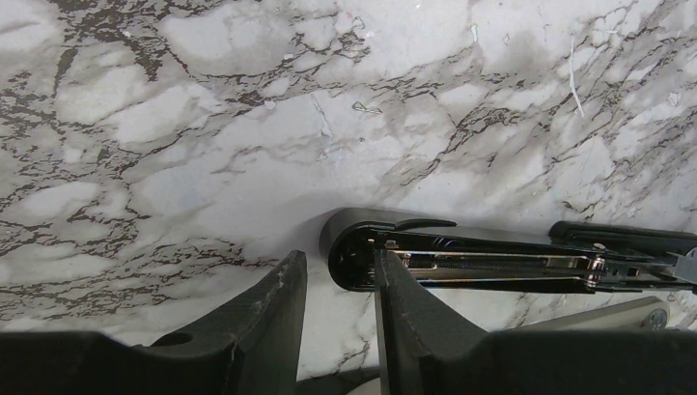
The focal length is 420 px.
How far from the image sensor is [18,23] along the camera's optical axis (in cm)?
11.8

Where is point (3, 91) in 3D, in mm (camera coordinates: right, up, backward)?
(-97, 30, -121)

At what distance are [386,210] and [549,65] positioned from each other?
103 mm

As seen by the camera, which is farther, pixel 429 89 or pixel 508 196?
pixel 508 196

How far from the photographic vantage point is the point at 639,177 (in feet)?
0.788

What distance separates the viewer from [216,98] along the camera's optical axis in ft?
0.467

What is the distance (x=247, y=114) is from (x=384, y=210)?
69mm

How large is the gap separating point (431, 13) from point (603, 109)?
116 millimetres

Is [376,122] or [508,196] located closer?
[376,122]

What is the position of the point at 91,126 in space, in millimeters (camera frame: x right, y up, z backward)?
(-79, 22, -131)

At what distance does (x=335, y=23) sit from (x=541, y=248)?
0.133m

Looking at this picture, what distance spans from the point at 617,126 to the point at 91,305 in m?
0.258

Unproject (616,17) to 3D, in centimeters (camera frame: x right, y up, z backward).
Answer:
(13.0, 8.7, -19.9)

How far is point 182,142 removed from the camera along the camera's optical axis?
142mm

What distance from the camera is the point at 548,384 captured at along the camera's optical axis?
31 mm

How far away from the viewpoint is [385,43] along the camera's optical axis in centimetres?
15.9

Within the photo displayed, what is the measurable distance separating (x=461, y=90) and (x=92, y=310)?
164mm

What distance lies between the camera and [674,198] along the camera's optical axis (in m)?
0.260

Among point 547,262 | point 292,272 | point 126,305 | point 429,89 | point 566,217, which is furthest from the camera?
point 566,217

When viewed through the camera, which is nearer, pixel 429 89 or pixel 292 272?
pixel 292 272

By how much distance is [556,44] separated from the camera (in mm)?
190

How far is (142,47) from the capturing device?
130 millimetres

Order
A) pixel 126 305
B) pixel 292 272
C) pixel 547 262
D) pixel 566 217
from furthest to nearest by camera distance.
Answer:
1. pixel 566 217
2. pixel 547 262
3. pixel 126 305
4. pixel 292 272
